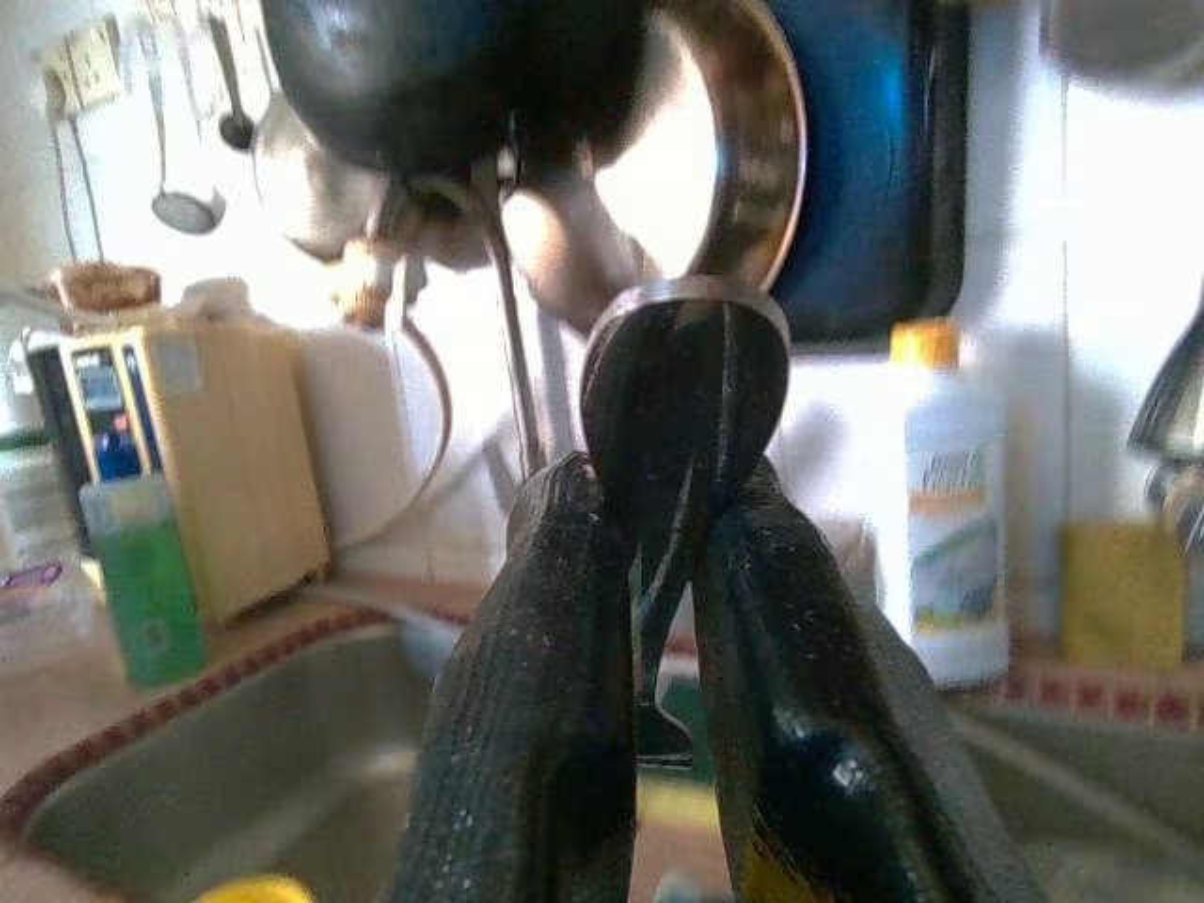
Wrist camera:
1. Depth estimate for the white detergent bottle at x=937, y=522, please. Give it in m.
0.449m
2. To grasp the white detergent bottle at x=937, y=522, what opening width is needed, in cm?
6.9cm
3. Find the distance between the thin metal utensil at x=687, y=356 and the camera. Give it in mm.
78mm
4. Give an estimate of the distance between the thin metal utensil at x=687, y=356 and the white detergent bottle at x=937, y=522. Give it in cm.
42.1cm
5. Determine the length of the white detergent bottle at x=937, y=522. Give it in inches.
8.8in
